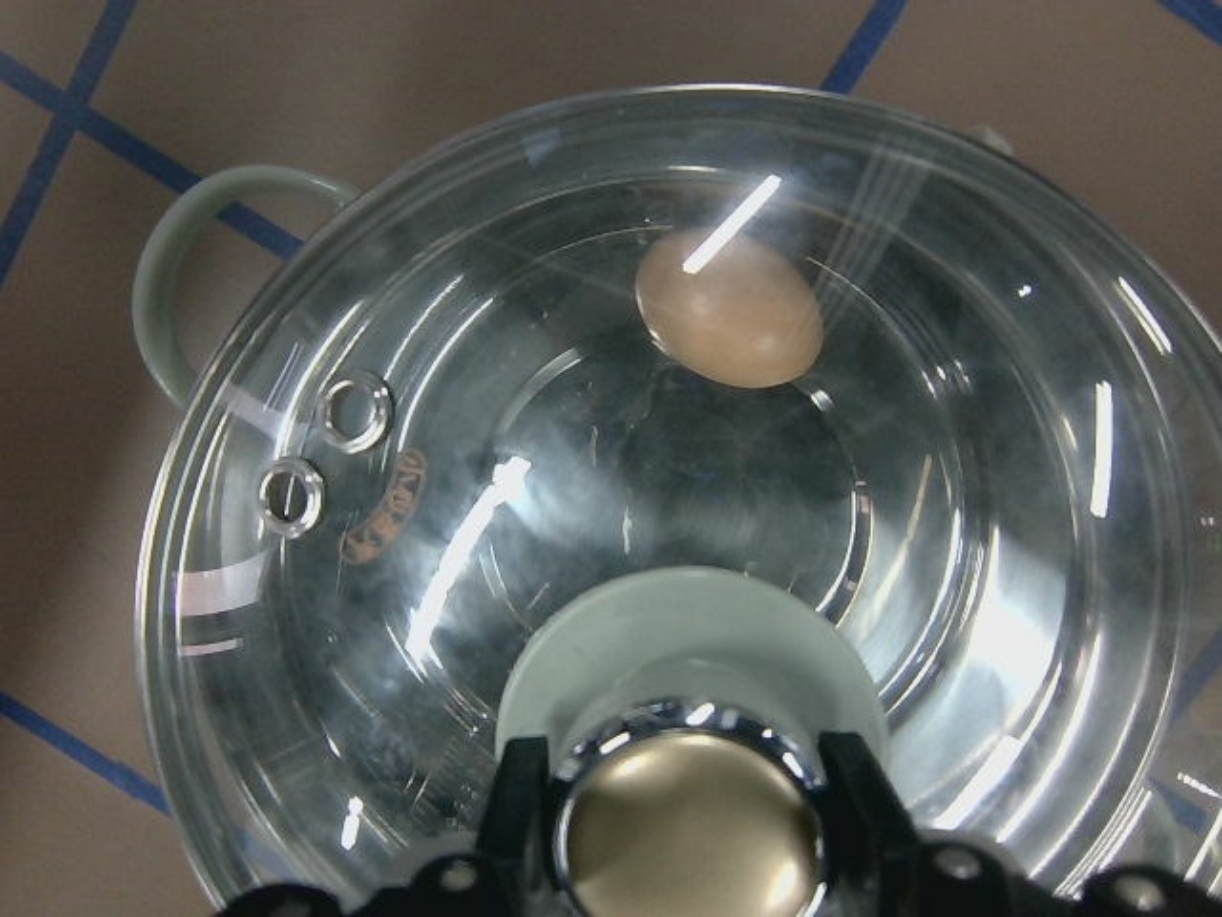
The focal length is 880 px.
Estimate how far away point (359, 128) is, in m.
0.325
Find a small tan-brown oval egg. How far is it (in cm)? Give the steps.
Position in the image: (730, 304)
Edges: (641, 264), (817, 352)
Apparent size = √((817 - 641)² + (352 - 264)²) = 197 px
Real size ≈ 5.0 cm
Distance = focal length × real size / apparent size = 880 × 5.0 / 197 = 22.3 cm
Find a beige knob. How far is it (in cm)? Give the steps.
Position in the image: (688, 841)
Edges: (558, 822), (818, 822)
Apparent size = 818 - 558 = 260 px
Real size ≈ 3.8 cm
Distance = focal length × real size / apparent size = 880 × 3.8 / 260 = 12.9 cm
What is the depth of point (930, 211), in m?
0.185
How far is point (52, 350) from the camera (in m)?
0.348
